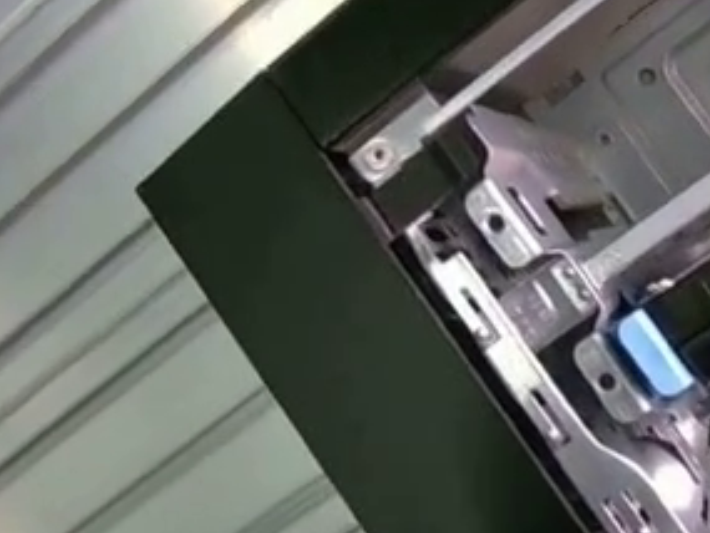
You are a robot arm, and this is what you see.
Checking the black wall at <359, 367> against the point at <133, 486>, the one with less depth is the black wall at <359, 367>.
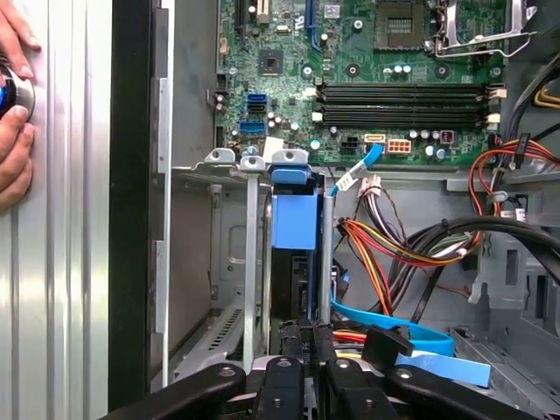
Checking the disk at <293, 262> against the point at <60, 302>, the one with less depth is the disk at <293, 262>.
